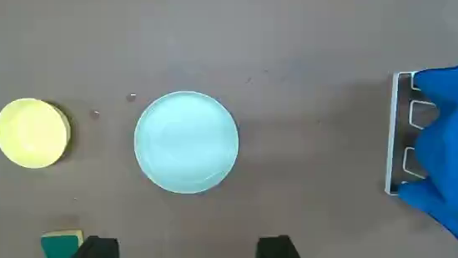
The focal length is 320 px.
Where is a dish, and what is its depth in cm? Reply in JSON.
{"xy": [32, 133], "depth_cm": 57.3}
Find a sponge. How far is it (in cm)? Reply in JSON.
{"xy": [62, 245], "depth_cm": 59.3}
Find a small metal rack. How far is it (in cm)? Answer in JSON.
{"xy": [399, 134], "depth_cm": 58.3}
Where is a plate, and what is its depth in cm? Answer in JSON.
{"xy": [186, 141], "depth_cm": 58.4}
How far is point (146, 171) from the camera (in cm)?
57.8
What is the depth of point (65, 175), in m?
0.597
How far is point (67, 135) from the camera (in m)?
0.556
